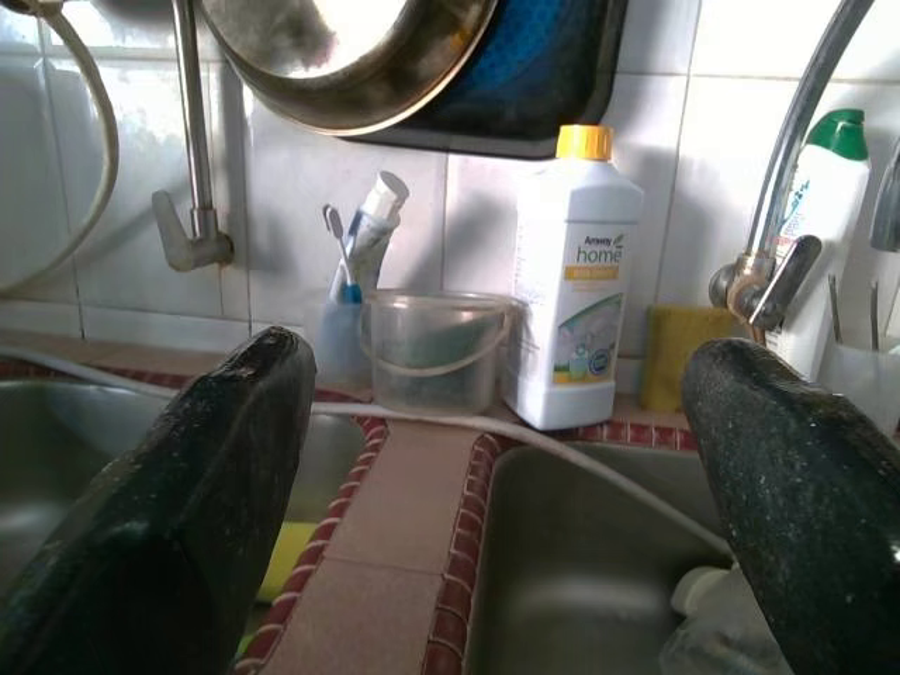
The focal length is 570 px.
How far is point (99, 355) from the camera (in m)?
0.55
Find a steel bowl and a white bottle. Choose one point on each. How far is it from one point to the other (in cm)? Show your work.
Steel bowl: pixel (345, 66), depth ≈ 40.2 cm
White bottle: pixel (580, 207), depth ≈ 38.7 cm
Offset across the image ≈ 19.4 cm
Depth offset = 40.2 − 38.7 = 1.5 cm
Total distance = √(offset across the image² + depth offset²) = √(19.4² + 1.5²) = 19.5 cm
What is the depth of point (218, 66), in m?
0.49
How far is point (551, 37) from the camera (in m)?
0.41
